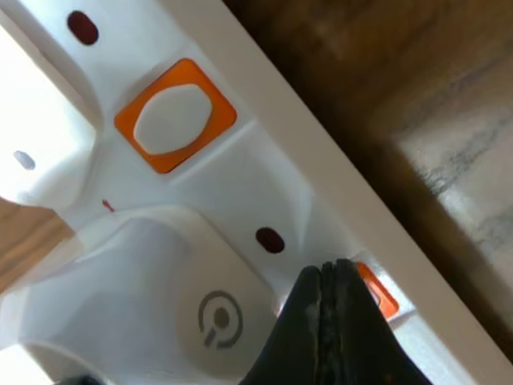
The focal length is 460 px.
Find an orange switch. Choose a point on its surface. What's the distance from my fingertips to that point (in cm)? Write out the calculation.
Where the fingertips would meet: at (305, 300), depth ≈ 9.5 cm
Orange switch: at (179, 114), depth ≈ 9.0 cm
Forward = object depth - fingertip depth = 9.0 - 9.5 = -0.5 cm
Right of the fingertips ≈ -2.5 cm
Down from the fingertips ≈ -3.8 cm
Total distance = √(forward² + right² + down²) = √((-0.5)² + (-2.5)² + (-3.8)²) = 4.6 cm
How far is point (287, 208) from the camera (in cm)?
9.5
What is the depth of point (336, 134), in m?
0.113
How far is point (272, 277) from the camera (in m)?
0.102
